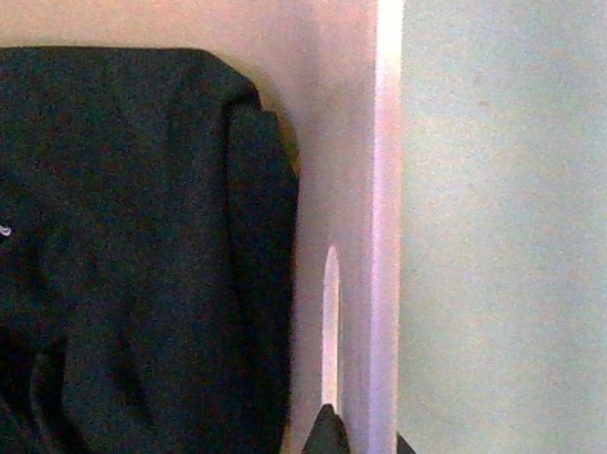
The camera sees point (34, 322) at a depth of 22.5 cm.
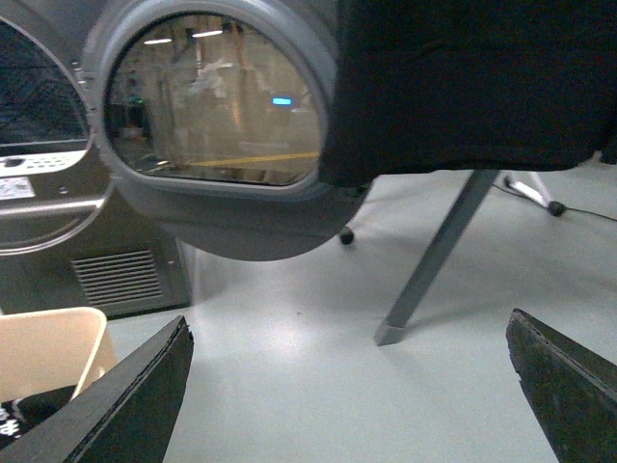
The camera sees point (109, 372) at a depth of 7.5 cm.
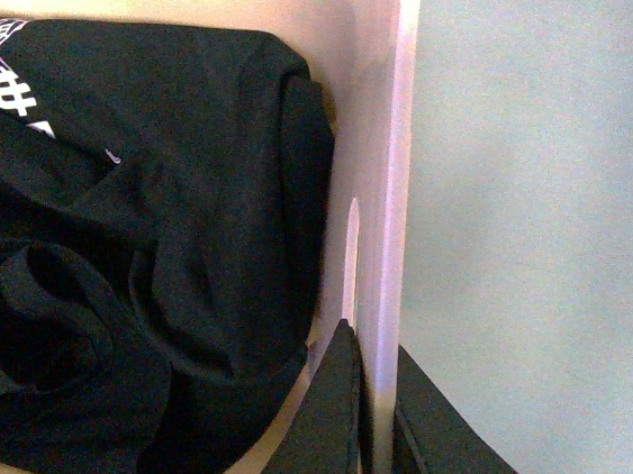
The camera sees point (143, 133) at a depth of 21.1 cm.
